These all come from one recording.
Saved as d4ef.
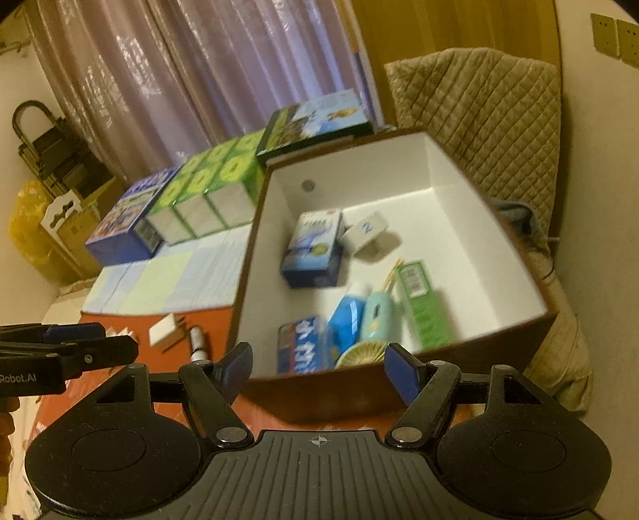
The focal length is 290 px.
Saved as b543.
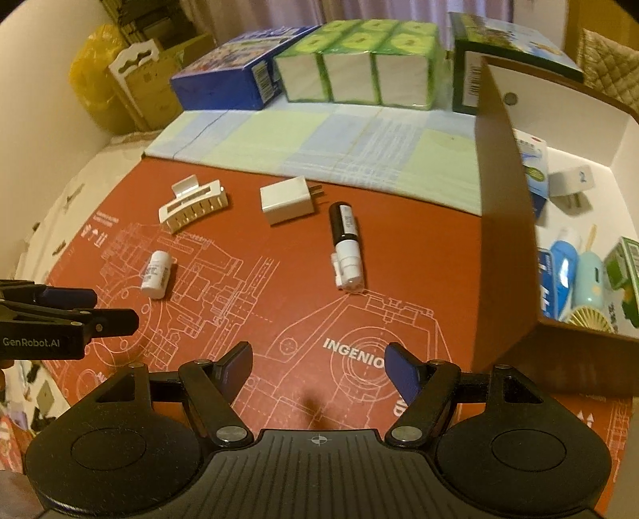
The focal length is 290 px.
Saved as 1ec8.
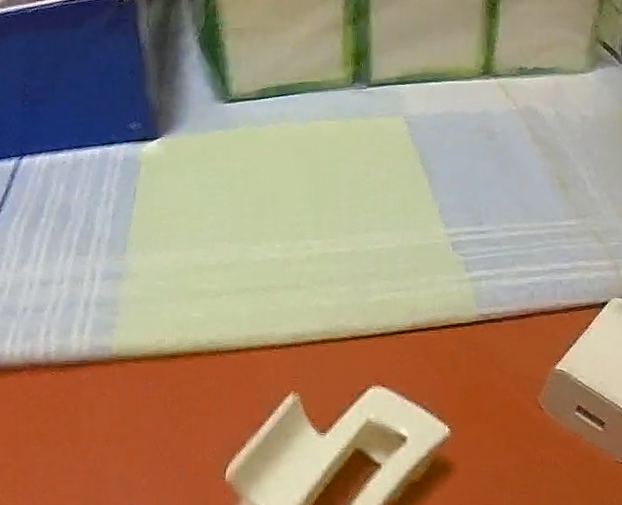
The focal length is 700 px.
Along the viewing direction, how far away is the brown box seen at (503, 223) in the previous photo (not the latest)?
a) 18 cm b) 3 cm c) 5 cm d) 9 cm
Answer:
a) 18 cm
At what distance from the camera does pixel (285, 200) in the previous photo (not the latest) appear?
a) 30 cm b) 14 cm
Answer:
a) 30 cm
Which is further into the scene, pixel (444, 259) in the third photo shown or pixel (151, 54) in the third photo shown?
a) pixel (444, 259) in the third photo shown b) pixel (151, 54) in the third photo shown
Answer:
b) pixel (151, 54) in the third photo shown
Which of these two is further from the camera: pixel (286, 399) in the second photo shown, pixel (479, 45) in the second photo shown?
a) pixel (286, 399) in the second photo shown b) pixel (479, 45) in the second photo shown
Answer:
b) pixel (479, 45) in the second photo shown
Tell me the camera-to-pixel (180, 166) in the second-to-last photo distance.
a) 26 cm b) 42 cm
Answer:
b) 42 cm
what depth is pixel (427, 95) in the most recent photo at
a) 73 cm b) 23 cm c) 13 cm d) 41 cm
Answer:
d) 41 cm
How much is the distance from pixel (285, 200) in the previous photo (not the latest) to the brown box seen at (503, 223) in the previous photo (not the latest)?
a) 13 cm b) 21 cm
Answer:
b) 21 cm
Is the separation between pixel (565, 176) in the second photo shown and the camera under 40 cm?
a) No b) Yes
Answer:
b) Yes
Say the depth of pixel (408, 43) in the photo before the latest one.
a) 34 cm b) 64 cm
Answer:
a) 34 cm
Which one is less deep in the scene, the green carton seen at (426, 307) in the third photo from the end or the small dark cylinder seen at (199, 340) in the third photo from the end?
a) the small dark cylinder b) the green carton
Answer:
b) the green carton
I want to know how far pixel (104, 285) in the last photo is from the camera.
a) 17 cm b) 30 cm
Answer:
b) 30 cm
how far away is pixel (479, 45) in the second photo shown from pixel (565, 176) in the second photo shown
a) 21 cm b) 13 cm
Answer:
a) 21 cm
